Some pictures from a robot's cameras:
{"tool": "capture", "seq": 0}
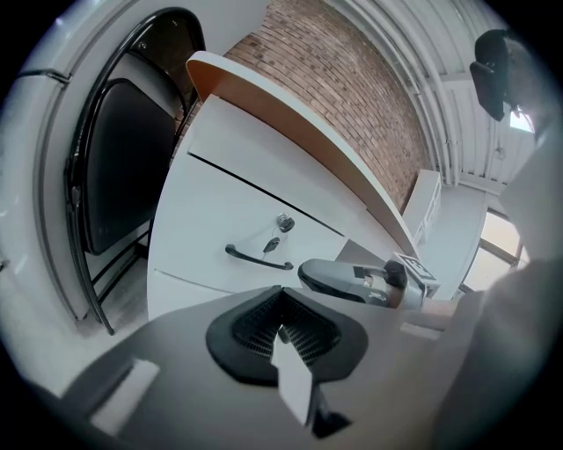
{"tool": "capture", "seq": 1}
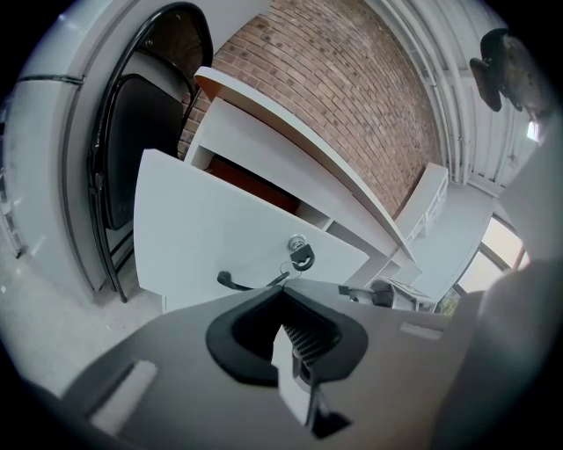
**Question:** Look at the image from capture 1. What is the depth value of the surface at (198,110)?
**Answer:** Approx. 19.2 in.

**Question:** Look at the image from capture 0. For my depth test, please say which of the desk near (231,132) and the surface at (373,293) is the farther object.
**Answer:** The desk near (231,132).

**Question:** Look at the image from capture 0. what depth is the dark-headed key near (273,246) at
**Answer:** Approx. 7.5 in.

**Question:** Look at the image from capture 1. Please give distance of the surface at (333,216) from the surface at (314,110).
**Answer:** Approx. 29.0 in.

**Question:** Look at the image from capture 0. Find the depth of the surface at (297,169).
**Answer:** Approx. 7.4 in.

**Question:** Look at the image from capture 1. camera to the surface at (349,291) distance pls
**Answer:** Approx. 5.2 in.

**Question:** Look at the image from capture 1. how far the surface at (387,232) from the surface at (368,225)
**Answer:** Approx. 6.0 in.

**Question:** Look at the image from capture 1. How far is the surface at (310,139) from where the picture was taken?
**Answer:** Approx. 6.3 in.

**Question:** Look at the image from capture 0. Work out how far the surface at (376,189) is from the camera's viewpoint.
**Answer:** Approx. 6.6 in.

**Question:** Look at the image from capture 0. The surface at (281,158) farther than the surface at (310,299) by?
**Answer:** Approx. 3.6 in.

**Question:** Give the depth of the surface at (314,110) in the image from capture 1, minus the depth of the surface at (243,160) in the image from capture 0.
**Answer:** 18.6 in.

